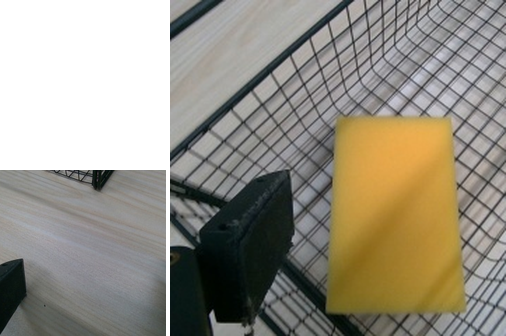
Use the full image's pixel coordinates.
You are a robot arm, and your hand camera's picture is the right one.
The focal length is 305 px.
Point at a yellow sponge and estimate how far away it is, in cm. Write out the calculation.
Pixel: (396, 216)
Endpoints: (397, 117), (397, 313)
Size in pixels = 313 - 117 = 196 px
Actual size ≈ 10.5 cm
Distance = focal length × actual size / size in pixels = 305 × 10.5 / 196 = 16.3 cm
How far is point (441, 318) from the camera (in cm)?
17.8
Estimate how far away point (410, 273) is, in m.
0.150
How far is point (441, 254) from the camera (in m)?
0.153
